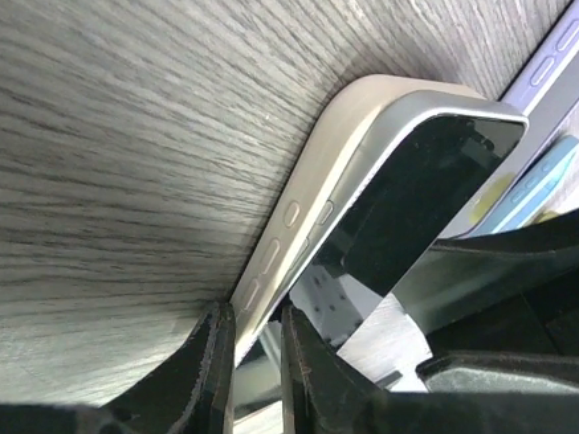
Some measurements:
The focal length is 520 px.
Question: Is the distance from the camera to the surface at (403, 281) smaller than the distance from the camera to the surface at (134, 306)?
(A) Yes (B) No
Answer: (B)

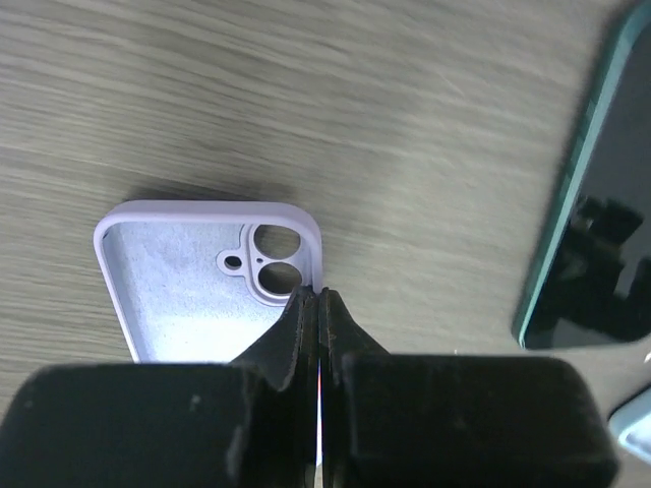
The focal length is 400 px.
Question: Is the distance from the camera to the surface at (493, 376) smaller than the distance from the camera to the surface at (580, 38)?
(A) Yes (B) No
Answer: (A)

